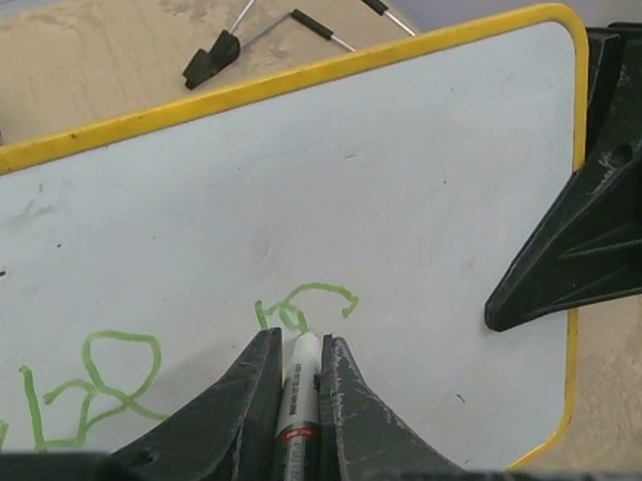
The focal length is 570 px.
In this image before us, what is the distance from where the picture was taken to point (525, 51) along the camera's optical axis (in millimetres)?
193

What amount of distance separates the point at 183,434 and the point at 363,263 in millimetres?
115

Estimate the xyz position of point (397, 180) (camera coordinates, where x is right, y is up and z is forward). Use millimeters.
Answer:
(25, 20, 187)

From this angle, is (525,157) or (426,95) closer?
(426,95)

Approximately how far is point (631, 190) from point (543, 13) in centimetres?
8.2

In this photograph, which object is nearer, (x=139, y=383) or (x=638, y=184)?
(x=139, y=383)

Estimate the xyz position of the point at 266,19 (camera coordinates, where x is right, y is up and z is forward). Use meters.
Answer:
(-0.060, 0.245, 0.636)

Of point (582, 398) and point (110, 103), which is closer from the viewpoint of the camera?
point (582, 398)

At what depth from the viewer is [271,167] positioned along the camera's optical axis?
0.167 meters

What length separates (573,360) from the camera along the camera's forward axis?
26.6 centimetres

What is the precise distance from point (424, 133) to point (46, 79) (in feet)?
1.505

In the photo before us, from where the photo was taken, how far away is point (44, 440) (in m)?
0.155

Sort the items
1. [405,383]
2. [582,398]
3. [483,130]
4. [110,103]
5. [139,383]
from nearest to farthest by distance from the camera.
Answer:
[139,383]
[483,130]
[405,383]
[582,398]
[110,103]

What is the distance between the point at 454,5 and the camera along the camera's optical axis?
2.284 feet

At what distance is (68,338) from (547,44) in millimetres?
179

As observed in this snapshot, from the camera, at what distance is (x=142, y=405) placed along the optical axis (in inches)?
6.57

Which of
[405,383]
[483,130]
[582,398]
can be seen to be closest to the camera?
[483,130]

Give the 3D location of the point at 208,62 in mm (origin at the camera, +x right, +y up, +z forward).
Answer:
(-108, 171, 551)

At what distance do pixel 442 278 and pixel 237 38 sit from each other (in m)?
0.440

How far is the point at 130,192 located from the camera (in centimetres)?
15.2

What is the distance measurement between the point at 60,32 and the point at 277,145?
494 mm

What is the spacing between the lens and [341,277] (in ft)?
0.620

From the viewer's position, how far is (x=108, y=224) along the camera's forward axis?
0.151 m
